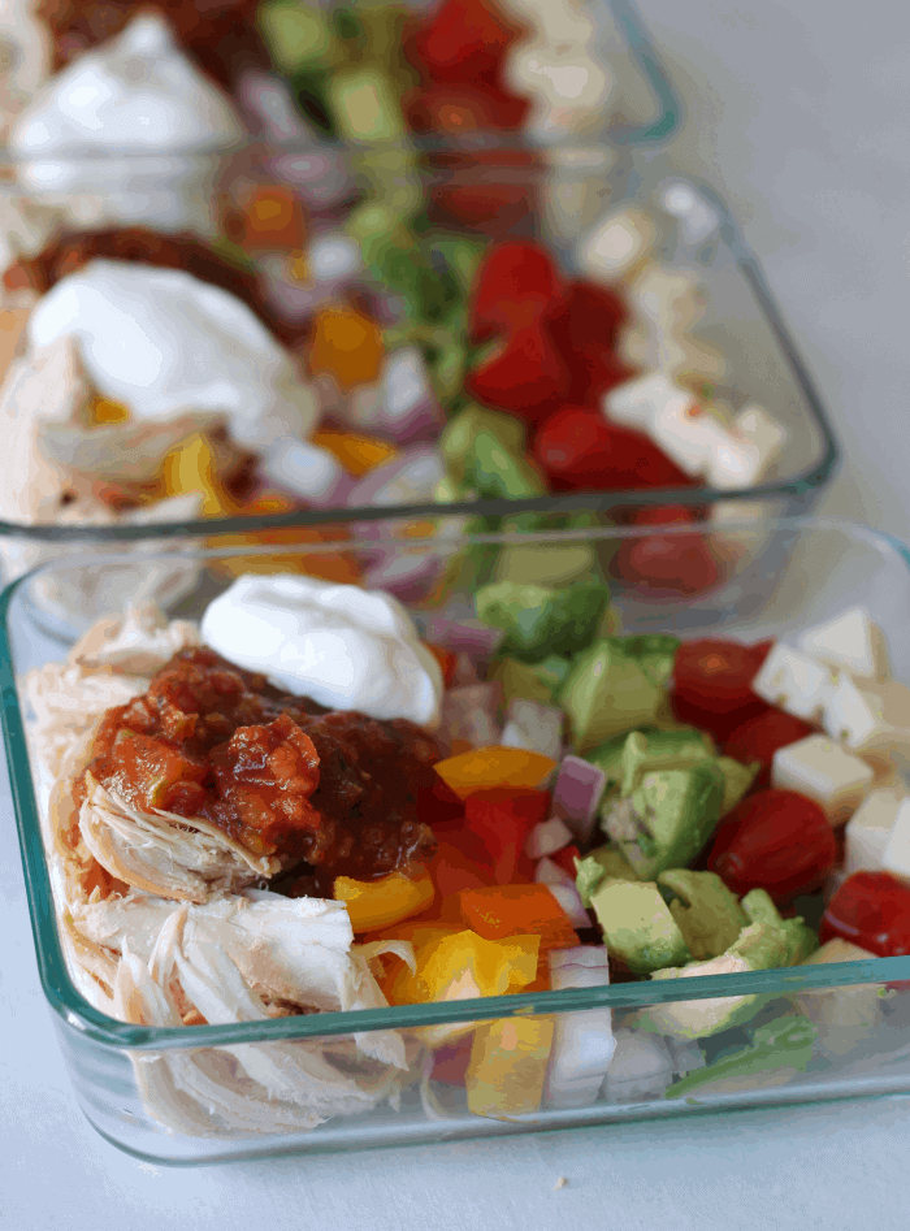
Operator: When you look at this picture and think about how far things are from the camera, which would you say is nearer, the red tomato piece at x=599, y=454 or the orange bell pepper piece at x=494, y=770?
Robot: orange bell pepper piece
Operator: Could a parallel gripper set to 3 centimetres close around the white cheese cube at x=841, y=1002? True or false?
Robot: True
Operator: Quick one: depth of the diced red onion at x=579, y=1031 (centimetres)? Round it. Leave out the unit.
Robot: 28
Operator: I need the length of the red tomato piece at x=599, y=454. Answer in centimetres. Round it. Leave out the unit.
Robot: 3
